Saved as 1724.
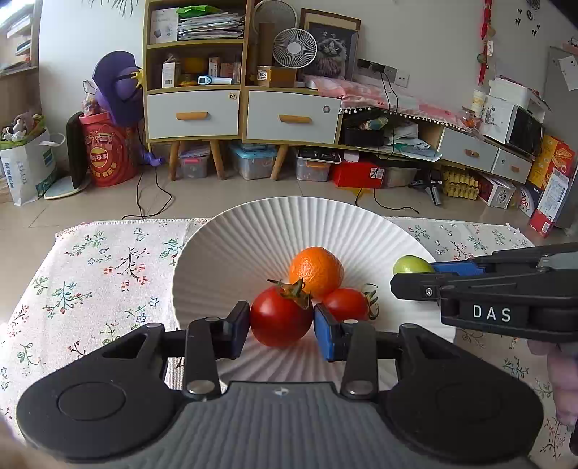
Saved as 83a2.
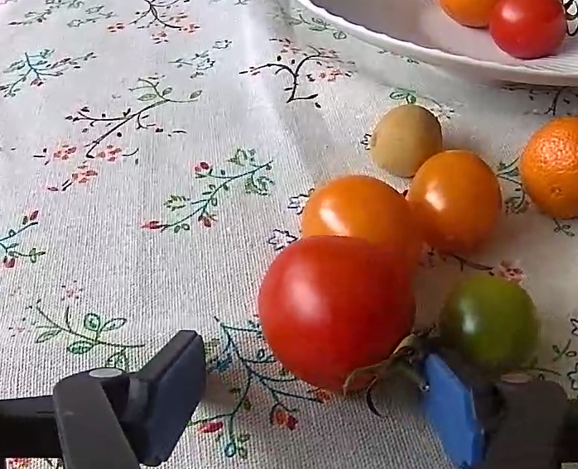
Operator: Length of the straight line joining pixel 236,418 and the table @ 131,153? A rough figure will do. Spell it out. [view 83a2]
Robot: Twelve centimetres
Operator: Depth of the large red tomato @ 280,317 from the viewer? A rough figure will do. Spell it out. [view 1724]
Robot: Fourteen centimetres
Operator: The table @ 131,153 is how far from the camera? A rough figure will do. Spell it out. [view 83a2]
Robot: Twenty-three centimetres
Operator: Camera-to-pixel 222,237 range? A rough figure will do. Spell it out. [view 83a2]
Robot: Twenty centimetres
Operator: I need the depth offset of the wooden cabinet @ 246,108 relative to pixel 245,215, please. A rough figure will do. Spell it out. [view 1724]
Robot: Sixty-five centimetres
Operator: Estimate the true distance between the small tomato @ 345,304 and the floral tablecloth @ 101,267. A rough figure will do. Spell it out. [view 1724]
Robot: Twenty-two centimetres
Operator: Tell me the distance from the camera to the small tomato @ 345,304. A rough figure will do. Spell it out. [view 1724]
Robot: Seventeen centimetres
